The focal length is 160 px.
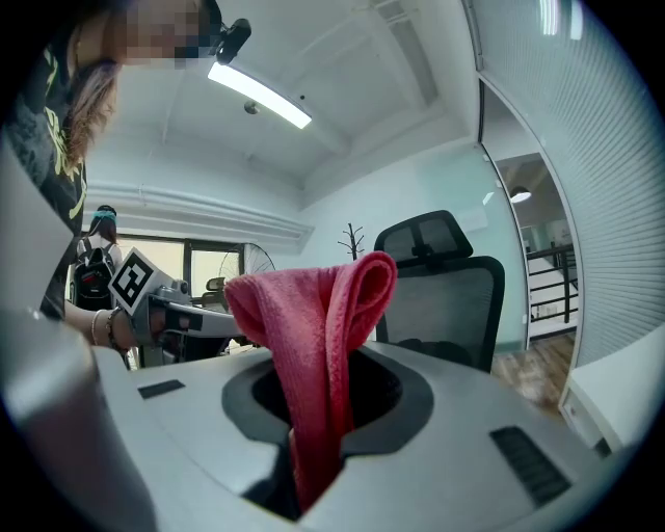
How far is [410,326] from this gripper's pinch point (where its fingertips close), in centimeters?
58.2

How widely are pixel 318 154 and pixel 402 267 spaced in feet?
9.49

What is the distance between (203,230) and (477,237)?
11.236 ft

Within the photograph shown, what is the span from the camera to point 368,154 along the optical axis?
216.6 cm

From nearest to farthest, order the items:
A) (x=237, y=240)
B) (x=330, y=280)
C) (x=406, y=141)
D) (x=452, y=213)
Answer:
(x=330, y=280) < (x=452, y=213) < (x=406, y=141) < (x=237, y=240)

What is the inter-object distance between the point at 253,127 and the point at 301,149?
2.938 feet

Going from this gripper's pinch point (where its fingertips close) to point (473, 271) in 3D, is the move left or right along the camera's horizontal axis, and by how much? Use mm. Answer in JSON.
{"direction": "right", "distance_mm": 484}

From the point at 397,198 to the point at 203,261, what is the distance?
289.6 cm

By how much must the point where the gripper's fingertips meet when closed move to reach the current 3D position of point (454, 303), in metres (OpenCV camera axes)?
(0.433, 0.089, 0.357)

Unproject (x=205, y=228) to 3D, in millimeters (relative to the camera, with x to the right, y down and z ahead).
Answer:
(-1877, -520, 1882)

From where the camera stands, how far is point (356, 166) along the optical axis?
7.521 ft

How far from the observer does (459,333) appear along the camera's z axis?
41.9 cm

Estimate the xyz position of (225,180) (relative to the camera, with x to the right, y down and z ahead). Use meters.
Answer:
(-1.679, -1.300, 1.988)

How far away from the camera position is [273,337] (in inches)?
2.64

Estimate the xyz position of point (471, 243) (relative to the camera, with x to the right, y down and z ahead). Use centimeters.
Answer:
(139.7, -20.3, 128.6)

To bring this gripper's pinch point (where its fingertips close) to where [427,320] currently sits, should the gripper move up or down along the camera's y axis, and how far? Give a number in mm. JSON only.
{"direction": "down", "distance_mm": 161}

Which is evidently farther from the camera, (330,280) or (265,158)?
(265,158)

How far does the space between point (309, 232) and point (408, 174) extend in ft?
6.34

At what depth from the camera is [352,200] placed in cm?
230.1

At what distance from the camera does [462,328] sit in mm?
415

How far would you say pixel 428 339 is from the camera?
490 millimetres

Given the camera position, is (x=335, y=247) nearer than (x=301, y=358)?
No

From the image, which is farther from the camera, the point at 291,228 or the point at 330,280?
the point at 291,228

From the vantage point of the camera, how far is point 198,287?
1.86m

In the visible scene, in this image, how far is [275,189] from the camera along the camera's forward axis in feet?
8.79

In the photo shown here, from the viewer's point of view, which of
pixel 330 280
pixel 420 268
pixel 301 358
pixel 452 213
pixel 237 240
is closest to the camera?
pixel 301 358

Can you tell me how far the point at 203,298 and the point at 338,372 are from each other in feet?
7.91
